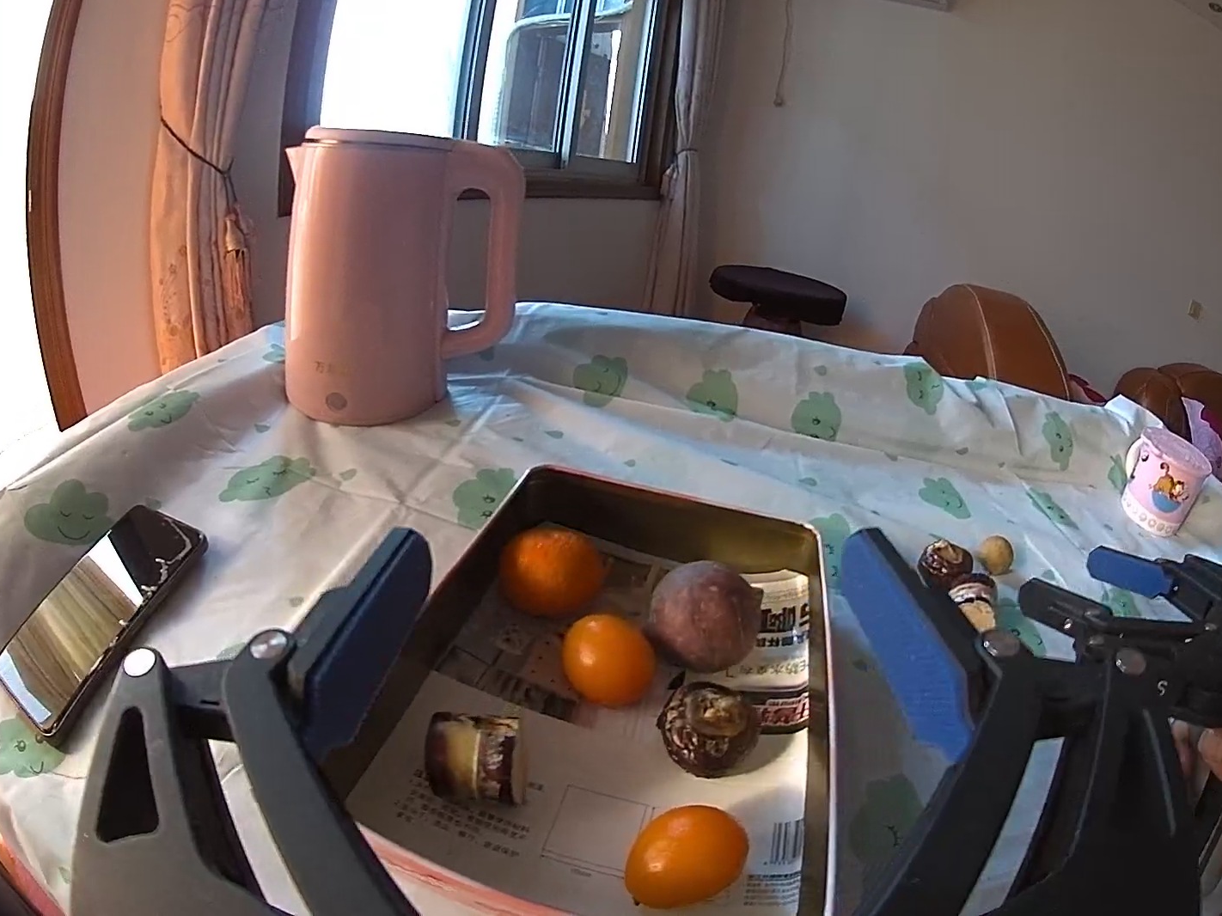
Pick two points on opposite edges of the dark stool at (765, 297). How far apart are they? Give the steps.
Real size ≈ 56.0 cm
Edges: (711, 287), (842, 313)
Apparent size = √((842 - 711)² + (313 - 287)²) = 134 px
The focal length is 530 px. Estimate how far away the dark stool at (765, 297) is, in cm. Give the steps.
Distance = focal length × real size / apparent size = 530 × 56.0 / 134 = 221.5 cm
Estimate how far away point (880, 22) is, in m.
1.893
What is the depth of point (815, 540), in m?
0.236
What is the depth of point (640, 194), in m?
2.159
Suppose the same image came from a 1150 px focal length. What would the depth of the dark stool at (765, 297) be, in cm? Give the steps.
Distance = focal length × real size / apparent size = 1150 × 56.0 / 134 = 480.6 cm
